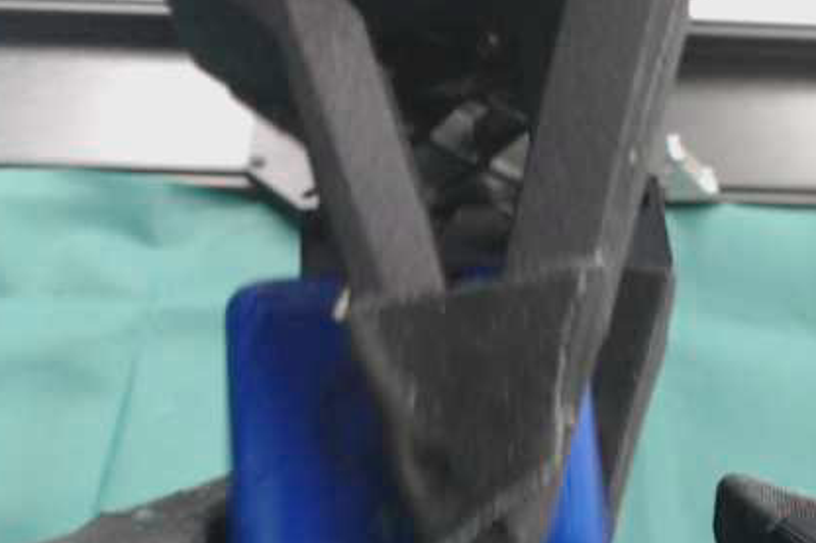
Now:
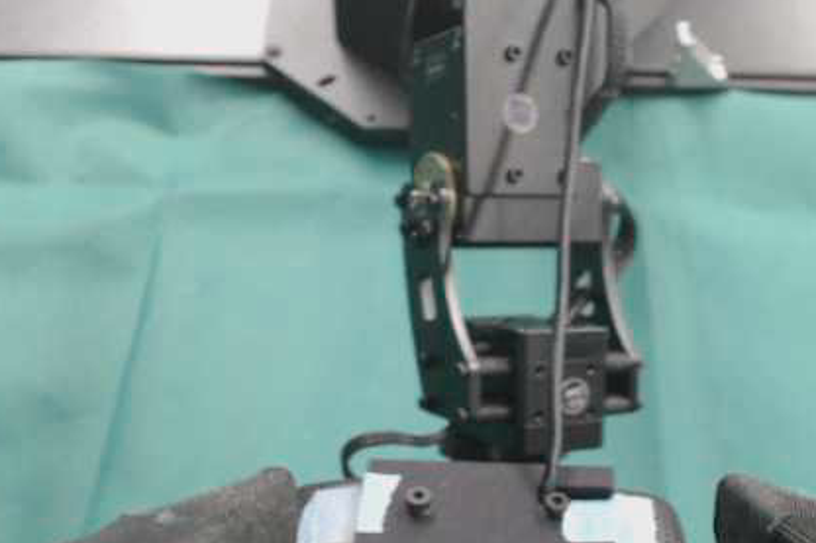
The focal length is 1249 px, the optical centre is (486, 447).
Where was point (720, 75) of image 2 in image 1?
[711, 188]
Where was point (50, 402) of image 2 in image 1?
[17, 530]
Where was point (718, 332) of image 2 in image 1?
[710, 456]
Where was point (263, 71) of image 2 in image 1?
[246, 181]
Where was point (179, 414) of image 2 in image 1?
out of view
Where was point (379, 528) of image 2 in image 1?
moved
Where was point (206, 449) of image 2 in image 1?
out of view
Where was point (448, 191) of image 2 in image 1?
moved
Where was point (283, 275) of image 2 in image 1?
hidden
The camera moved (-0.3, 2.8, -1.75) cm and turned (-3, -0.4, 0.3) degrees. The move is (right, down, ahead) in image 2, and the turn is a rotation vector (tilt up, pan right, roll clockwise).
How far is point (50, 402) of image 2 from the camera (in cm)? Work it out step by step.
Same point in image 1: (17, 530)
Lens distortion: small
Corrected for the turn = (17, 530) rotated by (3, 0.4, -0.3) degrees = (28, 467)
Shift in y = 467 - 402 = 65 px
Pixels from centre = 467 - 447 = 20 px
Depth = (focal length × move down - pixels from centre × move ahead) / shift = (1249 × 2.8 - 20 × (-1.75)) / 65 = (3497.2 - (-35)) / 65 = 3532.2 / 65 = 54.3 cm
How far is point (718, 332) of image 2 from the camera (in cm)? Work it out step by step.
Same point in image 1: (710, 456)
Lens distortion: small
Corrected for the turn = (710, 456) rotated by (3, 0.4, -0.3) degrees = (719, 389)
Shift in y = 389 - 332 = 57 px
Pixels from centre = 389 - 447 = -58 px
Depth = (focal length × move down - pixels from centre × move ahead) / shift = (1249 × 2.8 - (-58) × (-1.75)) / 57 = (3497.2 - 101.5) / 57 = 3395.7 / 57 = 59.6 cm
